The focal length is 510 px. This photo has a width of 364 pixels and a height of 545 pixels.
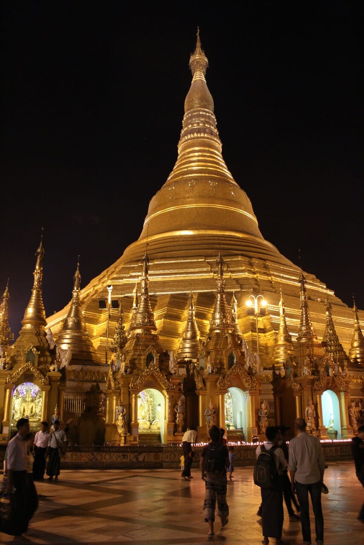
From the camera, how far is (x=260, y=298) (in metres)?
30.5

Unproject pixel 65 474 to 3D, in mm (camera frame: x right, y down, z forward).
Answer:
(-3099, 5376, 13438)

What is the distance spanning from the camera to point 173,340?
28.9 metres

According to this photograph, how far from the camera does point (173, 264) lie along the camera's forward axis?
3509 centimetres

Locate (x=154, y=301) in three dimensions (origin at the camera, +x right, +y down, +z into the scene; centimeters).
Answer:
(-172, 180, 3170)

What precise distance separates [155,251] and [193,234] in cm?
348

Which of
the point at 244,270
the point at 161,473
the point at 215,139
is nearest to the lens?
the point at 161,473

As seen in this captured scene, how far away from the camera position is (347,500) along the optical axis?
909 centimetres

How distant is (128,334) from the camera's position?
21.6 metres

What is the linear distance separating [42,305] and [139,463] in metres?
8.62

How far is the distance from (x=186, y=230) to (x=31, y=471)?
1311 inches

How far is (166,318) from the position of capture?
29766mm

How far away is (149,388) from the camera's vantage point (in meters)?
18.6

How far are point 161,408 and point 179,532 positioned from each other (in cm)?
1254

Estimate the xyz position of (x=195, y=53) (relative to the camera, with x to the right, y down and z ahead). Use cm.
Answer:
(152, -2413, 5562)

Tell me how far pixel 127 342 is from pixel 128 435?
14.1 feet

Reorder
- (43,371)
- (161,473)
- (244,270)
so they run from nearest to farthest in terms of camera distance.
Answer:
(161,473)
(43,371)
(244,270)

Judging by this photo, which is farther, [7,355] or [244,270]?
[244,270]

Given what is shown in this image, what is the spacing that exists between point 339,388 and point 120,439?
33.3 feet

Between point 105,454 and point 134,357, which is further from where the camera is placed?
point 134,357

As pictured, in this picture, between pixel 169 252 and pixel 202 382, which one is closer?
pixel 202 382

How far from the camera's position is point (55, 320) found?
1421 inches

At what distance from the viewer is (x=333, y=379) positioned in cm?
2189
